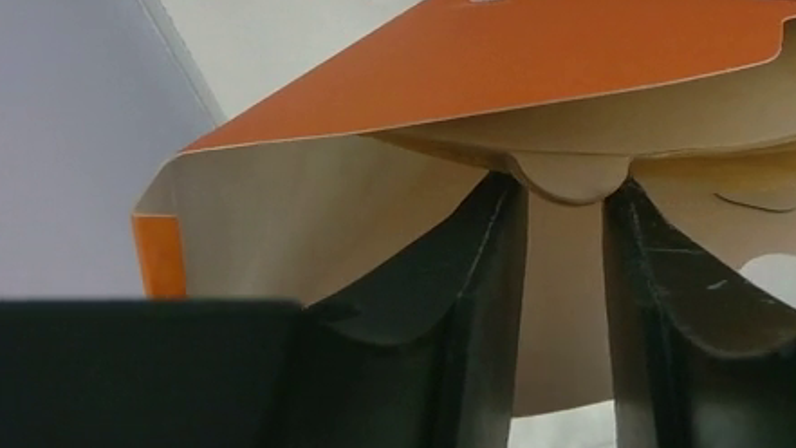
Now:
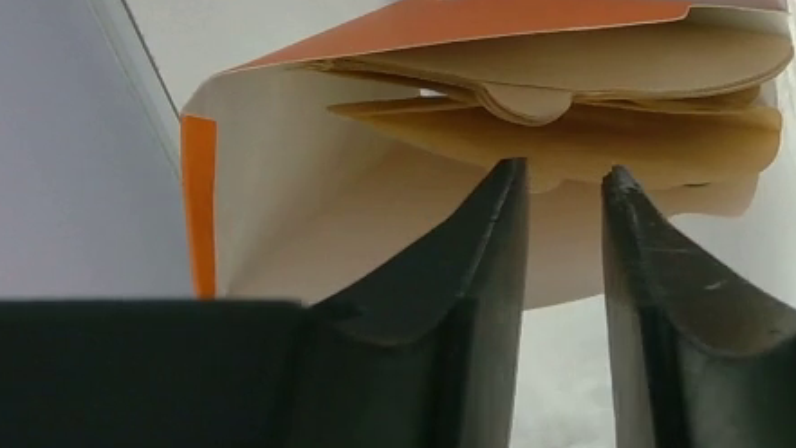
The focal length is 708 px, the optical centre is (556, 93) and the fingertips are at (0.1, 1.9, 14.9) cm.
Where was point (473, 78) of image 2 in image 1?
[502, 147]
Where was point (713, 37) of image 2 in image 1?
out of view
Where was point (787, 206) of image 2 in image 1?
out of view
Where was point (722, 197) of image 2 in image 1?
out of view
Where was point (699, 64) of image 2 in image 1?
[791, 92]
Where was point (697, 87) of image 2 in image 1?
[789, 132]
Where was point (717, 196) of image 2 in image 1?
out of view
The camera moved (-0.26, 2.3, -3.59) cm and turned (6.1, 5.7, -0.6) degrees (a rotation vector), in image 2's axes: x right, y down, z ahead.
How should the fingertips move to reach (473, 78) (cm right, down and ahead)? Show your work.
In image 1: (502, 147)
Lens distortion: small
Without the rotation = (502, 147) rotated by (-6.1, -5.7, 0.6) degrees = (428, 224)
Shift in y = 224 − 78 = 146 px
Pixels from centre = 224 − 93 = 131 px
Depth = (focal length × move down − pixels from centre × move ahead) / shift = (708 × 2.3 − 131 × (-3.59)) / 146 = (1628.4 − (-470.29)) / 146 = 2098.69 / 146 = 14.4 cm
Right of the camera = (x − centre x) × depth / focal length = (473 − 556) × 14.4 / 708 = -1.7 cm
Down from the camera = (y − centre y) × depth / focal length = (78 − 93) × 14.4 / 708 = -0.3 cm
From the fingertips = (right, down, depth) − fingertips = (-1.7, -0.3, 14.4) − (0.1, 1.9, 14.9) = (-1.8, -2.2, -0.5) cm
Between the fingers? no
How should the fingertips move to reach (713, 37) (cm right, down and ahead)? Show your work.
In image 1: out of view, so can't triangulate
Depth ≈ 22.0 cm
Right of the camera = (x − centre x) × depth / focal length = (713 − 556) × 22.0 / 708 = 4.9 cm
Down from the camera = (y − centre y) × depth / focal length = (37 − 93) × 22.0 / 708 = -1.7 cm
From the fingertips = (right, down, depth) − fingertips = (4.9, -1.7, 22.0) − (0.1, 1.9, 14.9) = (4.8, -3.6, 7.1) cm
Between the fingers? no
